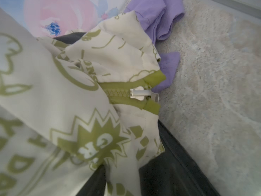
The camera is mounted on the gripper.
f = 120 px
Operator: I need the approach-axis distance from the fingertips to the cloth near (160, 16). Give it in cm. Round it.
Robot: 15 cm
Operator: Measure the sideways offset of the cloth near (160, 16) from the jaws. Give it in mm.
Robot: Right by 36 mm
